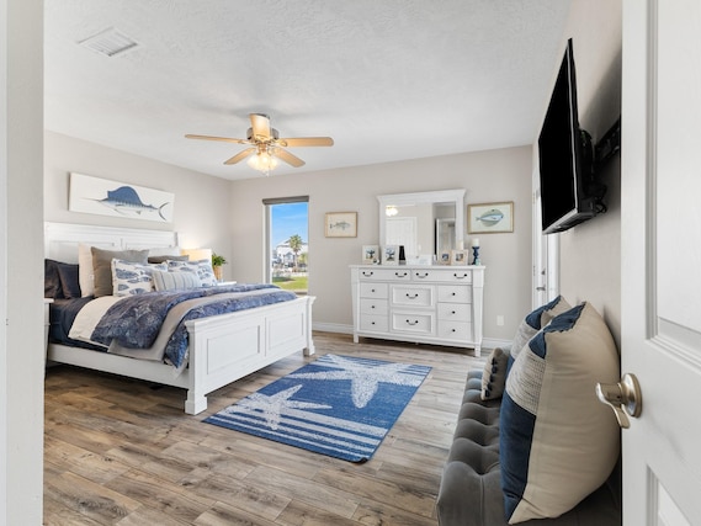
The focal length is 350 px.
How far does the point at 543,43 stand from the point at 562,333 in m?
2.08

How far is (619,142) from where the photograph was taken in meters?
1.14

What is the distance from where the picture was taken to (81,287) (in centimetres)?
338

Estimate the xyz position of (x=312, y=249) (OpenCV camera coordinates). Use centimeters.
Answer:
(-59, -21, 542)

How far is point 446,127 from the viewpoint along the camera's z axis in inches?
142

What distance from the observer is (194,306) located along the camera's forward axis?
2662 millimetres

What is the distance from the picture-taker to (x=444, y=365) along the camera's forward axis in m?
3.67

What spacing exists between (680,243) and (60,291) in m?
4.44

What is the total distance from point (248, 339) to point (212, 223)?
315 centimetres

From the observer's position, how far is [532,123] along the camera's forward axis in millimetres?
3483

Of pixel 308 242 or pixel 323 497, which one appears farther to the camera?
pixel 308 242

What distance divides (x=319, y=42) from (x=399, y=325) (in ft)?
10.4

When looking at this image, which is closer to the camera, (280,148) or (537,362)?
(537,362)

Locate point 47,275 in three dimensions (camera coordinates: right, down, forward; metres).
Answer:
(-3.00, 0.12, 3.43)

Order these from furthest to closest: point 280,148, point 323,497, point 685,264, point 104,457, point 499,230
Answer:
1. point 499,230
2. point 280,148
3. point 104,457
4. point 323,497
5. point 685,264

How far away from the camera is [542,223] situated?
2121 millimetres

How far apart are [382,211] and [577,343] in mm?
4055

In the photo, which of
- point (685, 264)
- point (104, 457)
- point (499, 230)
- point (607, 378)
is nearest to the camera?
point (685, 264)

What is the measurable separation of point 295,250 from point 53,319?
317cm

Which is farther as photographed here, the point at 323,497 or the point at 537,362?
the point at 323,497

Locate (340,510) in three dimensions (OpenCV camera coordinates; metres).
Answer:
(-0.05, 1.11, 1.58)

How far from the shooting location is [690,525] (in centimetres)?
43

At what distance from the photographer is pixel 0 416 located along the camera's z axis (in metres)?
0.92
